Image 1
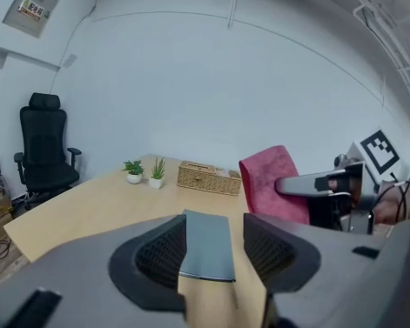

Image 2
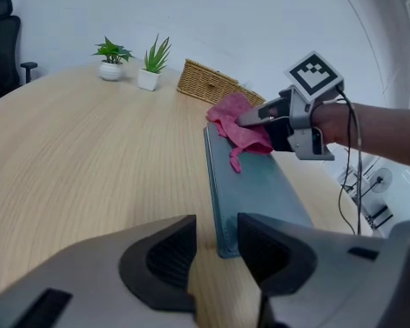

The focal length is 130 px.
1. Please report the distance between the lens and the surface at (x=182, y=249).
8.3 cm
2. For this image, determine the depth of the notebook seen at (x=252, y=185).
17.1 cm
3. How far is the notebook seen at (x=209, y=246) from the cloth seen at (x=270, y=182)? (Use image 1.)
23.0 cm
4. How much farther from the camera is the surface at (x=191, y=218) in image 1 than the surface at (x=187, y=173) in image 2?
24.2 cm
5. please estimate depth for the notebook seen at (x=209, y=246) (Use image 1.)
31.0 cm
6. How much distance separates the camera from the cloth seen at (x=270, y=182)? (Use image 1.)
19.7 cm
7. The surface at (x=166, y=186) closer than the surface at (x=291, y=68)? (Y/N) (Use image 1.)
Y
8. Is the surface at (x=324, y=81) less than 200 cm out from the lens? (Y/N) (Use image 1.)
Y
